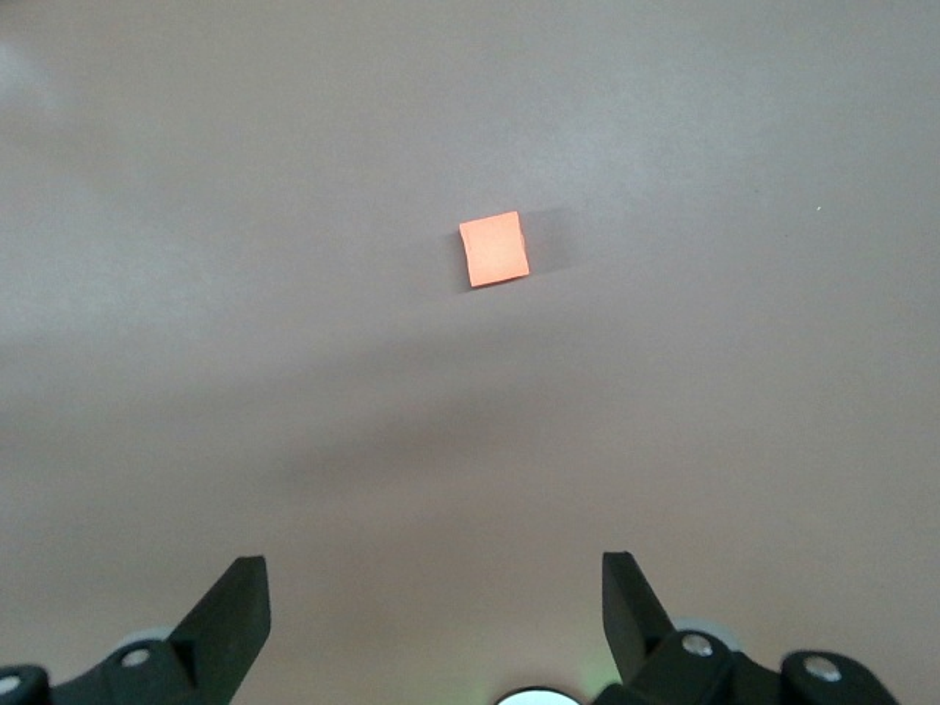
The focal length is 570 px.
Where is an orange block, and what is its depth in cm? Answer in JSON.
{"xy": [494, 243], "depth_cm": 56.1}
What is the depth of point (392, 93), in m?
0.59
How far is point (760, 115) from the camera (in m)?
0.57
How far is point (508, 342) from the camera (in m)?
0.64
